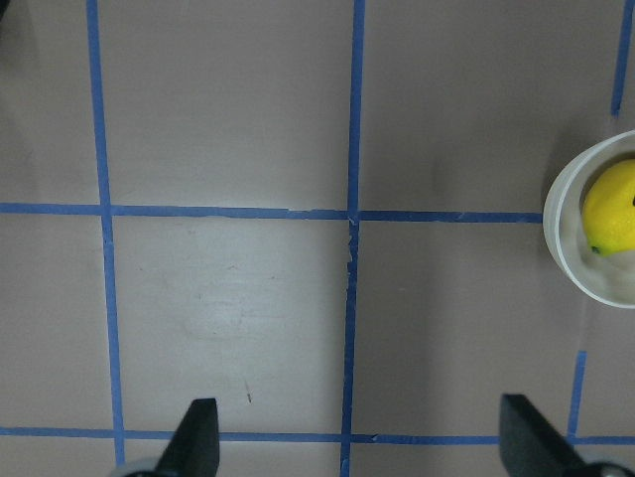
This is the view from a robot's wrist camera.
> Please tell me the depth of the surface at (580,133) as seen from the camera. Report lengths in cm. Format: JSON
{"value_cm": 43.7}
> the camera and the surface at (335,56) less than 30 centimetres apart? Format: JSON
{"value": false}
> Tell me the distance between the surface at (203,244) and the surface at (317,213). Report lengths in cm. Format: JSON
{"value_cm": 11.7}
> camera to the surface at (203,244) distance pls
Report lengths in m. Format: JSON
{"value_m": 0.456}
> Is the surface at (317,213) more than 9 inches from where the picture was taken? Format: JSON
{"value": true}
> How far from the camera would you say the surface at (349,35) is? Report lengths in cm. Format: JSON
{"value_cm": 42.0}
